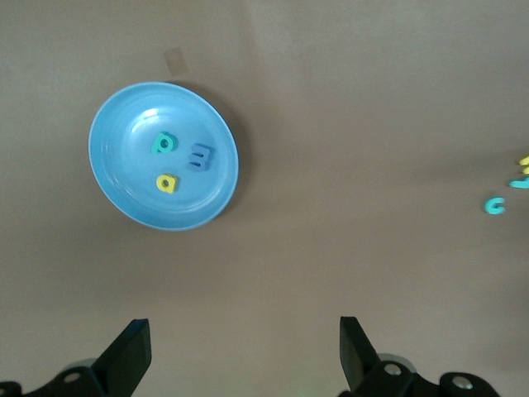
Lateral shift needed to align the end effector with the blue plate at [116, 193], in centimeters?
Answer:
Measured left/right from the fingertips, the blue plate at [116, 193] sits 20.1 cm left.
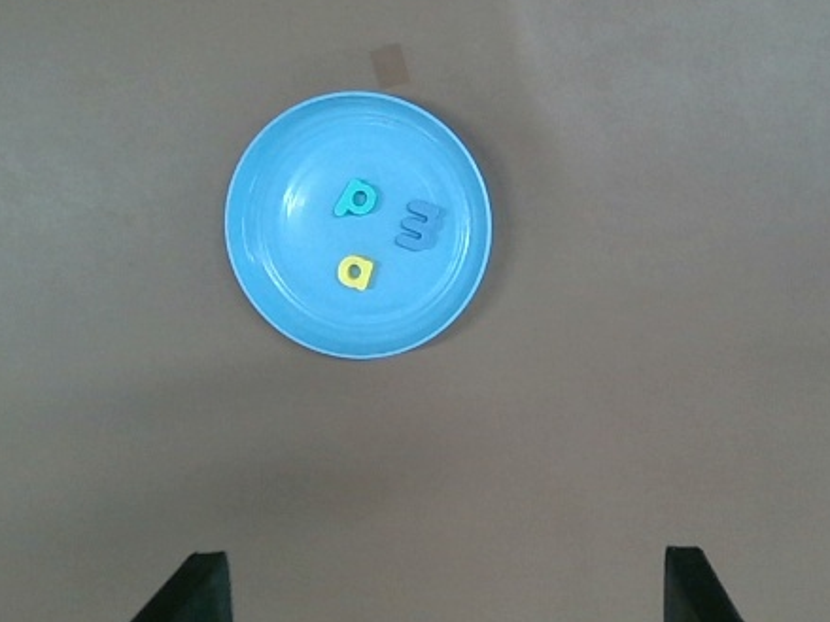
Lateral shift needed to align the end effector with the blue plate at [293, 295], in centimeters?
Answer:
Measured left/right from the fingertips, the blue plate at [293, 295] sits 14.7 cm left.
